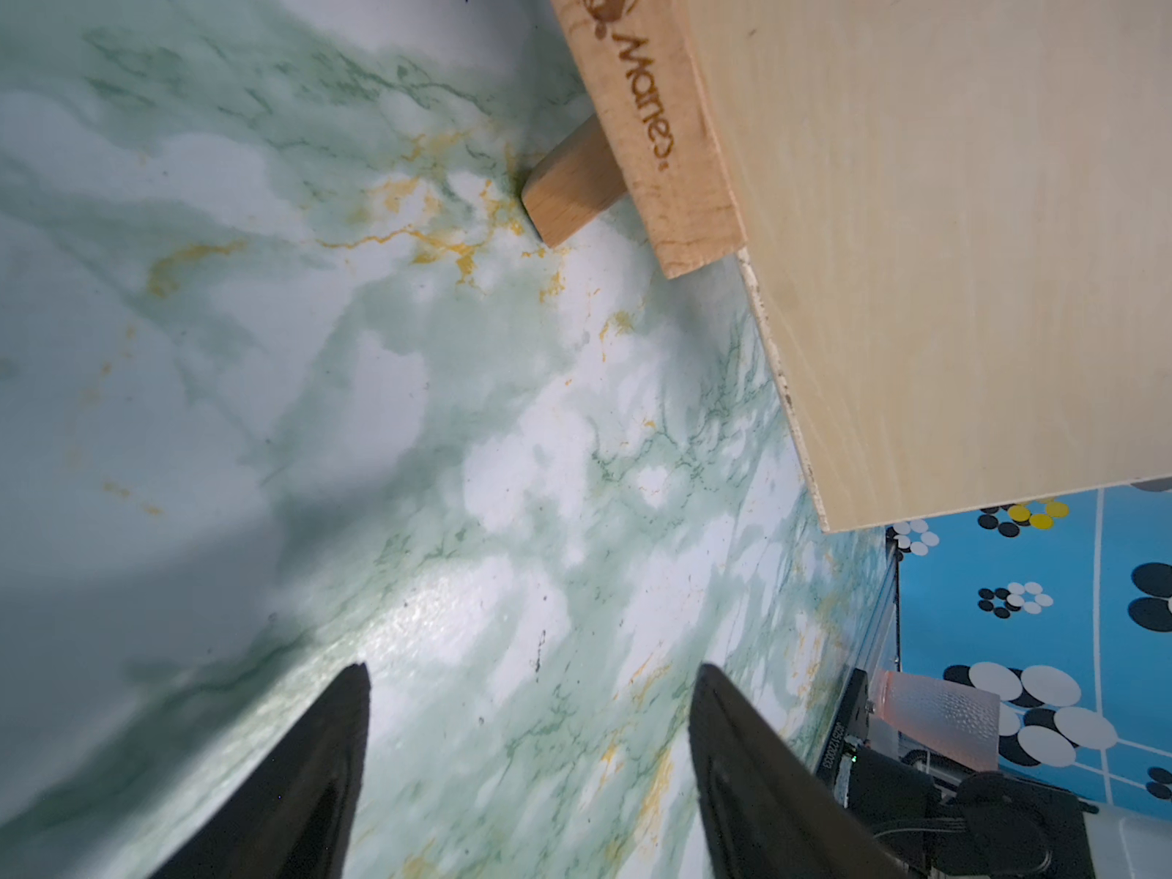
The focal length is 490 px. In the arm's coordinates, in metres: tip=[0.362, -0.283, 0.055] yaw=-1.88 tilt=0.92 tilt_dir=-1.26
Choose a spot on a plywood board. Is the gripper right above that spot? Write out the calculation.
Plywood board: pixel (963, 151)
Spot straight below the gripper: (413, 635)
Offset right in the image ~ 0.079 m
Offset up in the image ~ 0.106 m
Image right, in the arm's axes = (cos(yaw), sin(yaw)) = (cos(-1.88), sin(-1.88)) = (-0.304, -0.953)
Image up, in the arm's axes = (-sin(yaw), cos(yaw)) = (0.953, -0.304)
Move = offset right * image right + offset up * image up = 0.079 * (-0.304, -0.953) + 0.106 * (0.953, -0.304) = (0.077, -0.108) m
Target = tip + move = (0.362, -0.283) + (0.077, -0.108) = (0.439, -0.391) m
Length of the move = sqrt(0.077**2 + (-0.108)**2) = 0.133 m
Lined up (within 0.02 m)? 0.133 >= 0.02, so no
